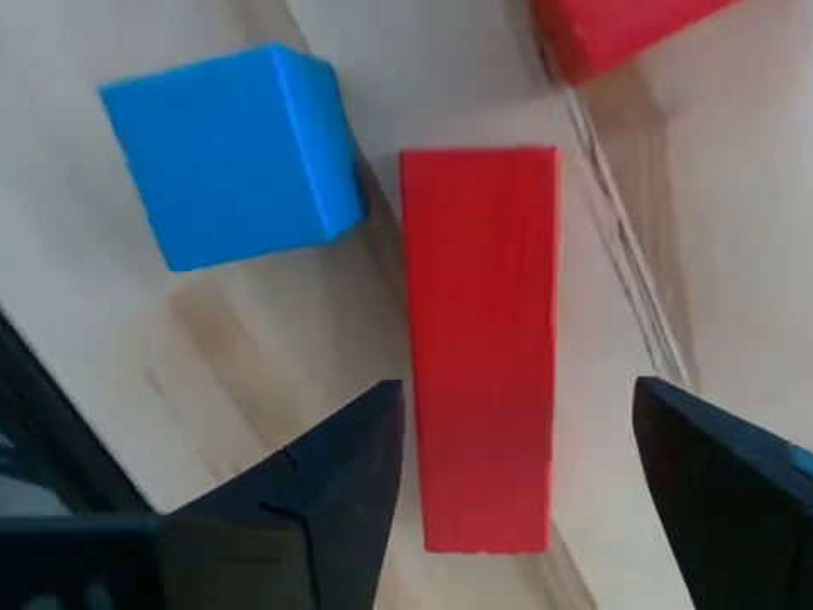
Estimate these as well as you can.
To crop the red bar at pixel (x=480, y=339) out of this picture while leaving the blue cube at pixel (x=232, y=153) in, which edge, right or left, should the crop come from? right
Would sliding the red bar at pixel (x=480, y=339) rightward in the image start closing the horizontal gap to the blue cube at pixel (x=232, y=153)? no
